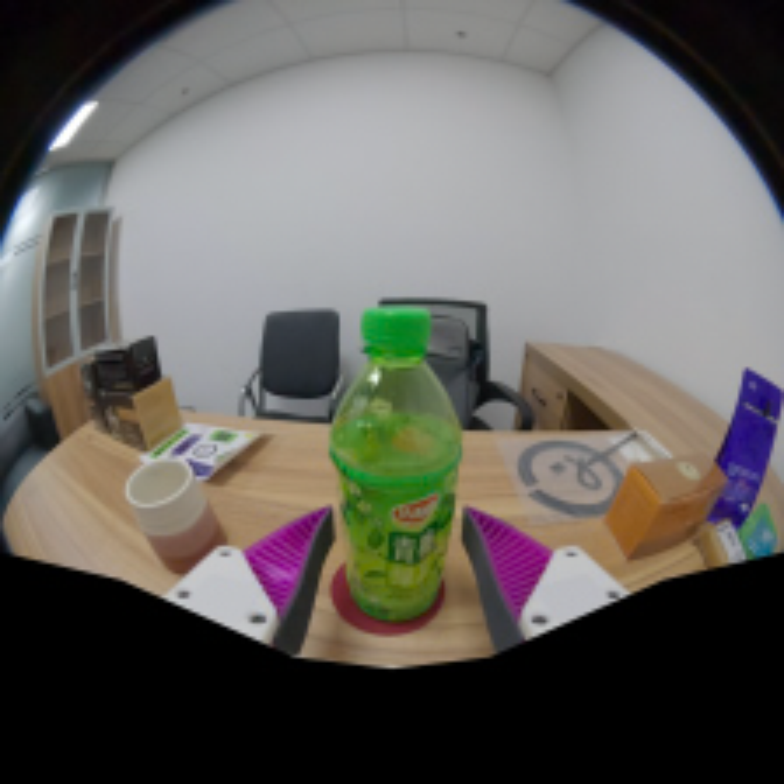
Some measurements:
**Question:** how wide would u say the green bottle is
**Answer:** 5.5 cm

**Question:** The round grey dish and the dark red coaster: which is further from the camera?
**Answer:** The round grey dish

**Question:** How far off is the dark box from whoever took this picture?
**Answer:** 32.4 cm

**Question:** For my depth test, please say which of the white cup and the wooden table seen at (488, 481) is the farther object.
**Answer:** The wooden table

